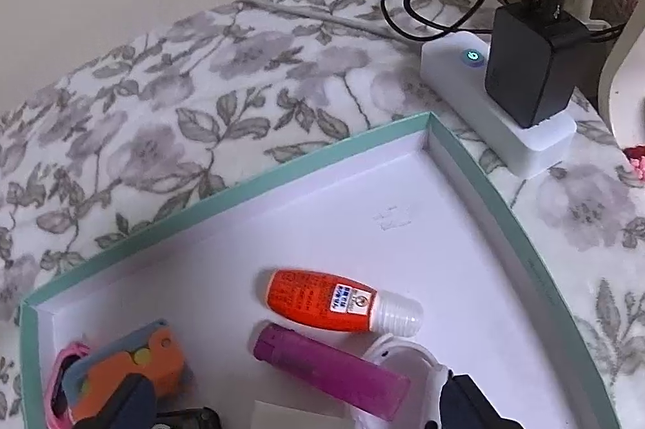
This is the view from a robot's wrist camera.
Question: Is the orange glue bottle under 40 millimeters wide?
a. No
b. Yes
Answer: b.

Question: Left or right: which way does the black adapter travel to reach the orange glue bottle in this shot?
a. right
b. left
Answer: b.

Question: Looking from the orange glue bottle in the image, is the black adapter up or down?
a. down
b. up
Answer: b.

